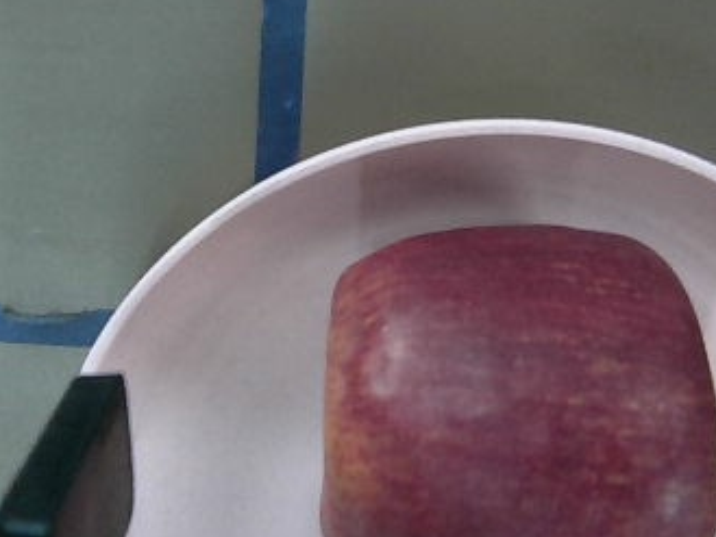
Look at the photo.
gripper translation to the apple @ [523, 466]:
Right by 14 mm; down by 10 mm; back by 0 mm
